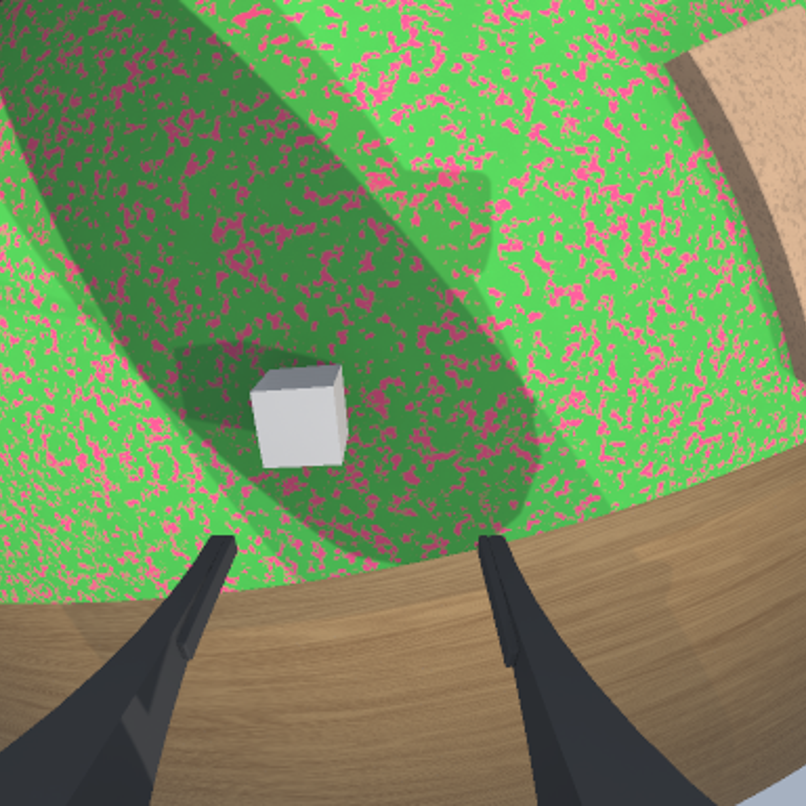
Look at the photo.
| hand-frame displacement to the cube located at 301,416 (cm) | left by 3, up by 0, forward by 8 |
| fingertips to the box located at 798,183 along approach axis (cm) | 9 |
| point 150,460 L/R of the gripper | left |
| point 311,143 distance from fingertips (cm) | 16 |
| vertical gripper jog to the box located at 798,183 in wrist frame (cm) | up by 12 |
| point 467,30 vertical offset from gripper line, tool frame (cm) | up by 17 |
